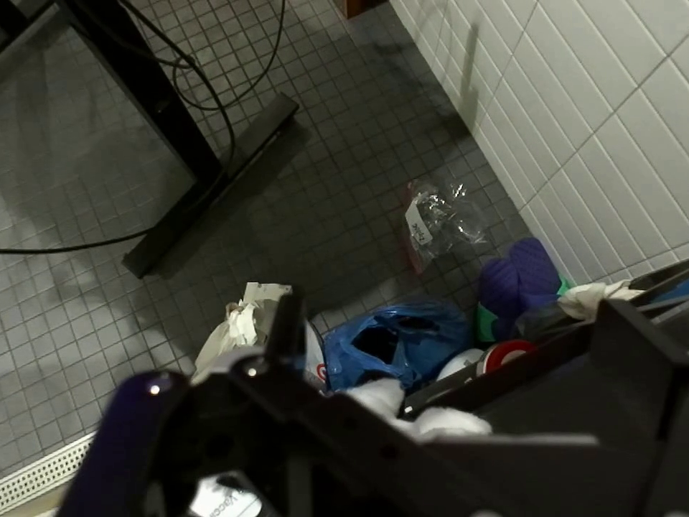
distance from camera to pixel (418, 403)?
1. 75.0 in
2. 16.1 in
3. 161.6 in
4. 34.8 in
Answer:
4.
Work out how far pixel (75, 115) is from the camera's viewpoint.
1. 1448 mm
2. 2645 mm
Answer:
1.
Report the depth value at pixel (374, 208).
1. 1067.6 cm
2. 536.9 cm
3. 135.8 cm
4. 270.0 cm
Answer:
3.
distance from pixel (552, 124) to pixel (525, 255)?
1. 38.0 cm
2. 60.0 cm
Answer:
1.
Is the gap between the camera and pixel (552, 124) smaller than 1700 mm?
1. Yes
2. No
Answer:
1.
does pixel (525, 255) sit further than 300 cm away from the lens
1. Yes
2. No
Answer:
2.
